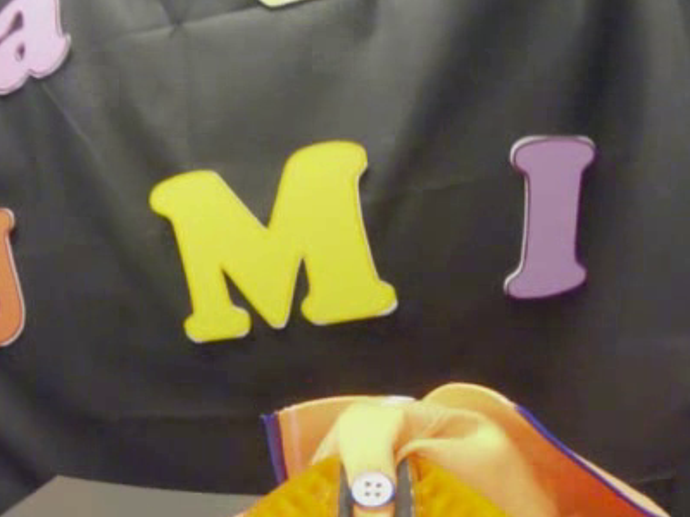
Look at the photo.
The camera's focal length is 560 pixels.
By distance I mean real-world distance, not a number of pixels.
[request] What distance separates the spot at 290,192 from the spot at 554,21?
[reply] 53.0 centimetres
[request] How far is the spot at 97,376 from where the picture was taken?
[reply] 94.1 centimetres
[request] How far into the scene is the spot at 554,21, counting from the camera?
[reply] 76.8 centimetres
